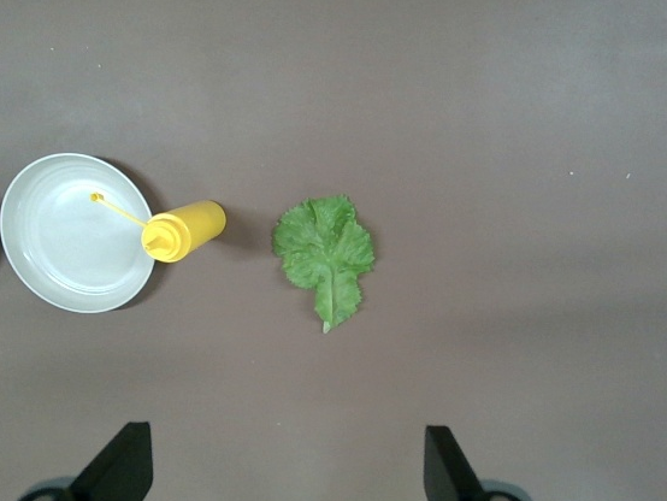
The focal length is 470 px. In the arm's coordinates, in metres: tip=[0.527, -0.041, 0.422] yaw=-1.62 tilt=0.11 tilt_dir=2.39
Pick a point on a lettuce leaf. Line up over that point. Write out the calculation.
Lettuce leaf: at (322, 243)
Spot straight below the gripper: (333, 250)
Gap right in the picture ~ -0.014 m
Gap up in the picture ~ 0.007 m
Picture right, in the arm's axes = (cos(yaw), sin(yaw)) = (cos(-1.62), sin(-1.62)) = (-0.049, -0.999)
Picture up, in the arm's axes = (-sin(yaw), cos(yaw)) = (0.999, -0.049)
Move = gap right * picture right + gap up * picture up = -0.014 * (-0.049, -0.999) + 0.007 * (0.999, -0.049) = (0.008, 0.014) m
Goal = tip + move = (0.527, -0.041) + (0.008, 0.014) = (0.535, -0.027) m
Distance to move = sqrt(0.008**2 + 0.014**2) = 0.016 m
Already lined up (within 0.02 m)? 0.016 < 0.02, so yes
